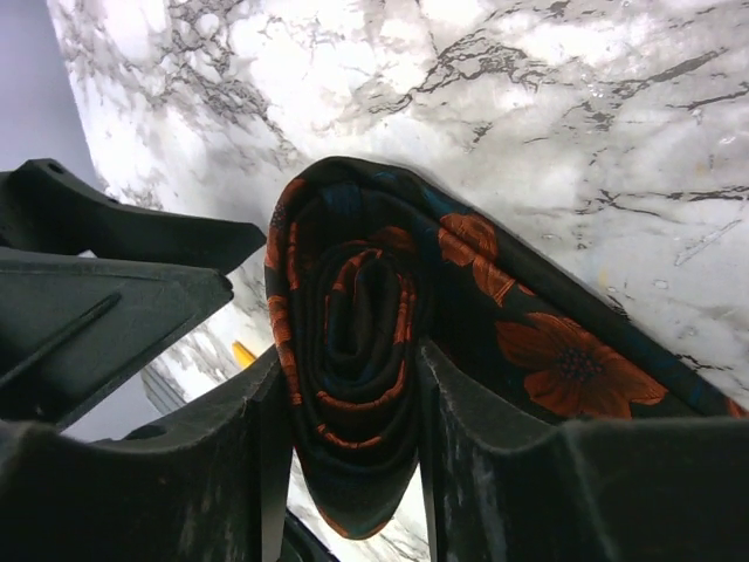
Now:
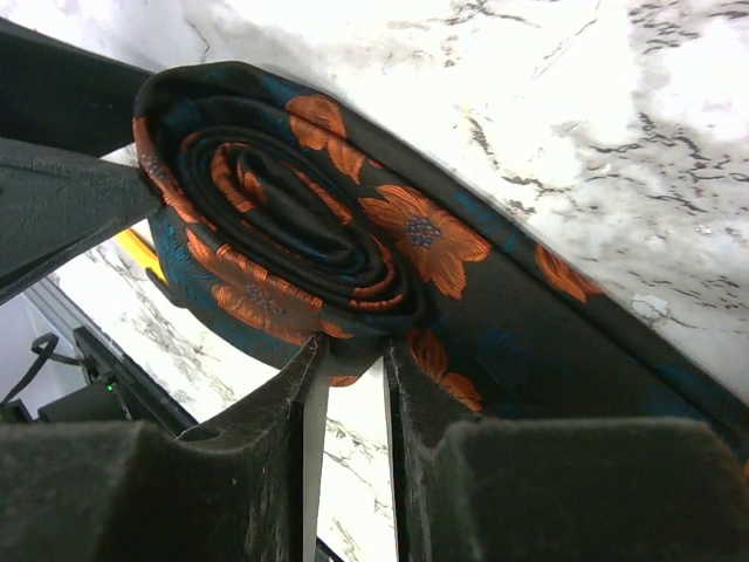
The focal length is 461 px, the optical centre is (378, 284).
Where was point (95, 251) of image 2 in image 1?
[218, 370]
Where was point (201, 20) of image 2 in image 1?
hidden
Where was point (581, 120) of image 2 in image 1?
[736, 305]
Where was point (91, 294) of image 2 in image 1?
hidden
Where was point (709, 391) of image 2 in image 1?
out of view
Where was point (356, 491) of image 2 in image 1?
out of view
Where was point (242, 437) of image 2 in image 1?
on the gripper
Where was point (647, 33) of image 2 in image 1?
out of view
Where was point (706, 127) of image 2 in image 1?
out of view
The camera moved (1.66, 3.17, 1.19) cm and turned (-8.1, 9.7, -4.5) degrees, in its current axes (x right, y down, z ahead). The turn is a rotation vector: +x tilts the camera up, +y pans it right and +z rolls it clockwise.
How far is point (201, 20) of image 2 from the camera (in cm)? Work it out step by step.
Match in image 1: hidden, so can't triangulate
Estimated depth ≈ 17.3 cm
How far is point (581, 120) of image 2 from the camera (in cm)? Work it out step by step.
Match in image 1: (736, 305)
Lens distortion: small
With the camera's turn undone = (736, 305) rotated by (8.1, -9.7, 4.5) degrees = (624, 263)
Disparity in y = 263 − 120 = 143 px
Pixels from centre = 263 − 284 = -21 px
Depth = (focal length × move down − pixels from centre × move ahead) / disparity = (461 × 3.17 − (-21) × 1.19) / 143 = (1461.37 − (-24.99)) / 143 = 1486.36 / 143 = 10.4 cm
